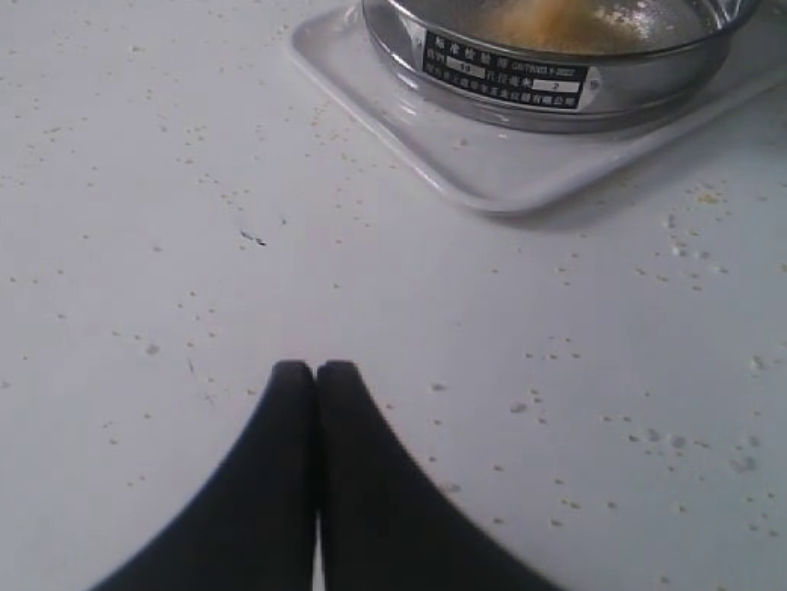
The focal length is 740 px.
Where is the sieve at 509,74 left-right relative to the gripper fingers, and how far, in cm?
Roughly 9.1 cm right for the sieve at 509,74.
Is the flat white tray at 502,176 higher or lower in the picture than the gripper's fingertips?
The flat white tray at 502,176 is higher in the picture.
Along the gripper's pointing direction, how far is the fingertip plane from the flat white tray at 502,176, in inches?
Close to 8.8 in.
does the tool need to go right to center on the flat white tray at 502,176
yes
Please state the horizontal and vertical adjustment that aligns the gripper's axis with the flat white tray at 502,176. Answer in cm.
It's 8.9 cm right and 3.0 cm down.
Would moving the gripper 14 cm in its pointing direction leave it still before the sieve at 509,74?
yes
